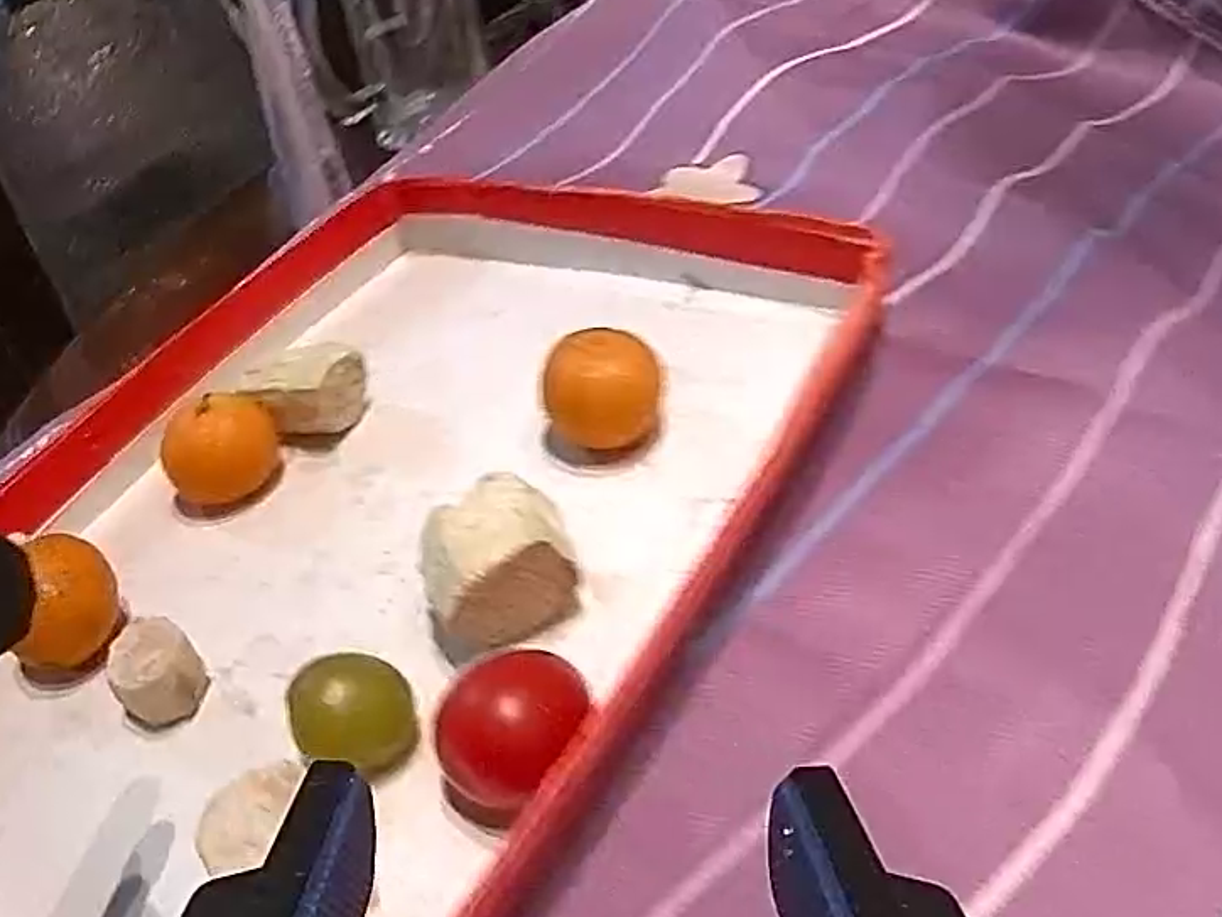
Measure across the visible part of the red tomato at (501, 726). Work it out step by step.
Real size ≈ 3.5 cm
Endpoints: (447, 799), (556, 655)
Apparent size = sqrt((556 - 447)^2 + (799 - 655)^2) = 181 px
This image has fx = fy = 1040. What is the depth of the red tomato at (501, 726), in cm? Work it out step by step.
Distance from the camera = focal length * real size / apparent size = 1040 * 3.5 / 181 = 20.1 cm
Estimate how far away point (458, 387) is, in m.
0.323
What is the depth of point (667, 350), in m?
0.317
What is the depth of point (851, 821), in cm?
10.5
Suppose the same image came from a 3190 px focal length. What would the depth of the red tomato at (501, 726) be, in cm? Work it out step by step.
Distance from the camera = focal length * real size / apparent size = 3190 * 3.5 / 181 = 61.7 cm
